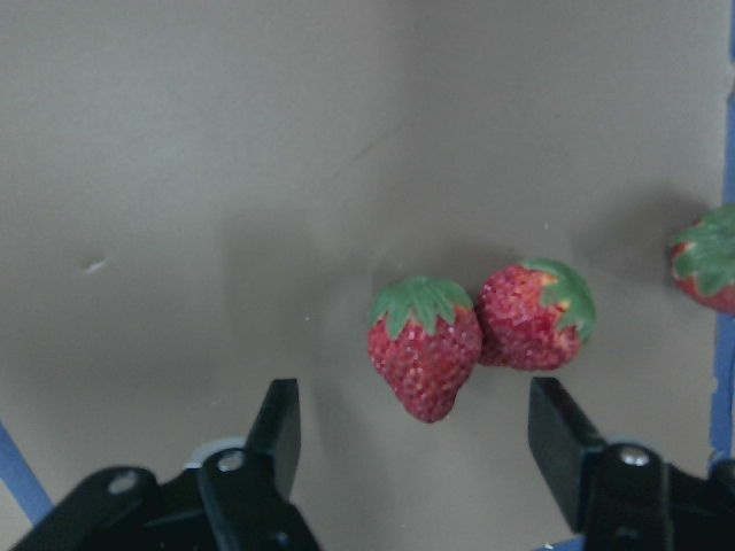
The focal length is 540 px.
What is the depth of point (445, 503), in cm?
19.7
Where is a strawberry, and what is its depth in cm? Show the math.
Location: (425, 338)
Endpoints: (395, 391), (450, 282)
Span in the image = √((450 − 395)² + (391 − 282)²) = 122 px
Real span ≈ 3.4 cm
Depth = focal length × real span ÷ span in the image = 540 × 3.4 ÷ 122 = 15.0 cm
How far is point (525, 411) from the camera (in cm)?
18.6
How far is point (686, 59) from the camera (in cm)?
14.7
